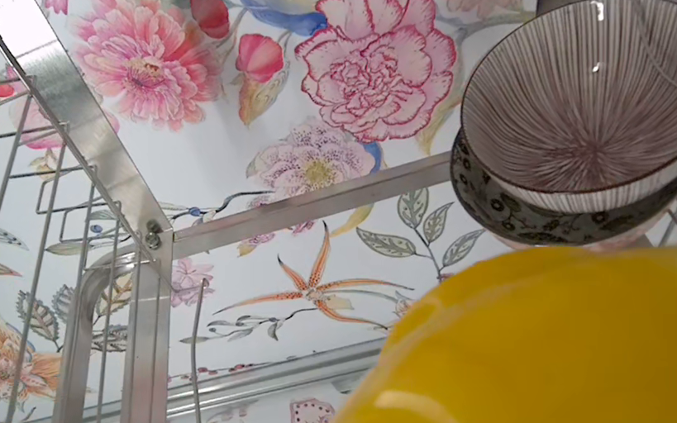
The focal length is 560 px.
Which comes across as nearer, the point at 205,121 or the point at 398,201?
the point at 205,121

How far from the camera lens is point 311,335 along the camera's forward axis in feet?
2.48

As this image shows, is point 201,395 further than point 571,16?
Yes

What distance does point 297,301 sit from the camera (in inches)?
27.49

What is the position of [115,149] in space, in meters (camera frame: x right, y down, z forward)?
(-0.140, -0.036, 0.335)

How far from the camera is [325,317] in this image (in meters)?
0.73

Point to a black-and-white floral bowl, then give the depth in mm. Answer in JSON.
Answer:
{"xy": [541, 213], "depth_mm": 275}

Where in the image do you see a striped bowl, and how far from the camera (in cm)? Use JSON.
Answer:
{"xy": [593, 93], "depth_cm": 30.8}

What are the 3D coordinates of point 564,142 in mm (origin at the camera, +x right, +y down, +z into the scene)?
(118, -34, 310)

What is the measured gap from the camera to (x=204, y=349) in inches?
29.07

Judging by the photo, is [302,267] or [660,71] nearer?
[660,71]

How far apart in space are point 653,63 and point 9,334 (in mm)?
692

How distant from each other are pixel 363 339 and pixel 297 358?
0.325 ft

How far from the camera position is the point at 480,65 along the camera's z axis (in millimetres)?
308

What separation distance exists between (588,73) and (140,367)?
293 mm

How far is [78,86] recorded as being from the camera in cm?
29.5

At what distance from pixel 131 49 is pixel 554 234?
320 millimetres

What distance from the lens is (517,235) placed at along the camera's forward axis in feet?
0.92

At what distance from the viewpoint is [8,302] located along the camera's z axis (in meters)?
0.60
